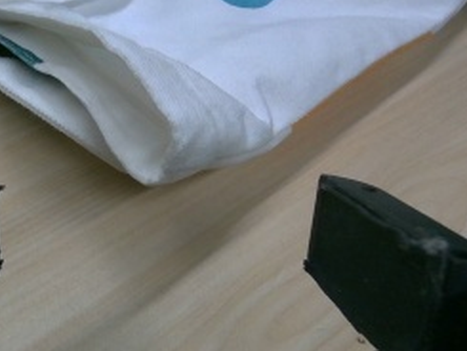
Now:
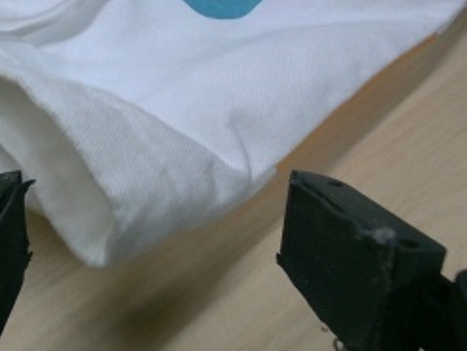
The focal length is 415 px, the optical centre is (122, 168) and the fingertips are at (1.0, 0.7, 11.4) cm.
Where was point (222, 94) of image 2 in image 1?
[249, 63]
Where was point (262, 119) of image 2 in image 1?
[282, 85]
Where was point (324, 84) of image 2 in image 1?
[335, 63]
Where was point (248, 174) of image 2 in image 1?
[270, 127]
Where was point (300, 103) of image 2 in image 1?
[314, 76]
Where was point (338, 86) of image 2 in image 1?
[346, 66]
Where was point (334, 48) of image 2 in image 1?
[343, 35]
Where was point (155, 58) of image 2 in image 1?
[185, 35]
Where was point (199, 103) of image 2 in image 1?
[230, 69]
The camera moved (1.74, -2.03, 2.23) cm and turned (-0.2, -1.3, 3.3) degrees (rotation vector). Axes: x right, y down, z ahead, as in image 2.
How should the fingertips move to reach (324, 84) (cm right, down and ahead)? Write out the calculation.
Match in image 1: (335, 63)
Lens distortion: small
With the camera's turn undone = (335, 63) rotated by (0.2, 1.3, -3.3) degrees = (341, 48)
Parallax in y = 48 - 84 = -36 px
Pixels from centre = 48 - 168 = -120 px
Depth = (focal length × move down - pixels from centre × move ahead) / parallax = (415 × (-2.03) - (-120) × 2.23) / (-36) = (-842.45 - (-267.6)) / (-36) = -574.85 / (-36) = 16.0 cm
Right of the camera = (x - centre x) × depth / focal length = (324 - 122) × 16.0 / 415 = 7.8 cm
Down from the camera = (y - centre y) × depth / focal length = (84 - 168) × 16.0 / 415 = -3.2 cm
From the fingertips = (right, down, depth) - fingertips = (7.8, -3.2, 16.0) - (1.0, 0.7, 11.4) = (6.8, -3.9, 4.6) cm
Is that point where the fingertips would close? no
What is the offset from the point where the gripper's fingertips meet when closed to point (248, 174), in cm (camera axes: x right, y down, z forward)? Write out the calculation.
Match in image 1: (270, 127)
Lens distortion: small
With the camera's turn undone = (270, 127) rotated by (0.2, 1.3, -3.3) degrees = (278, 116)
Parallax in y = 116 - 174 = -58 px
Pixels from centre = 116 - 168 = -52 px
Depth = (focal length × move down - pixels from centre × move ahead) / parallax = (415 × (-2.03) - (-52) × 2.23) / (-58) = (-842.45 - (-115.96)) / (-58) = -726.49 / (-58) = 12.5 cm
Right of the camera = (x - centre x) × depth / focal length = (248 - 122) × 12.5 / 415 = 3.8 cm
Down from the camera = (y - centre y) × depth / focal length = (174 - 168) × 12.5 / 415 = 0.2 cm
From the fingertips = (right, down, depth) - fingertips = (3.8, 0.2, 12.5) - (1.0, 0.7, 11.4) = (2.8, -0.5, 1.1) cm
Is that point where the fingertips would close? maybe
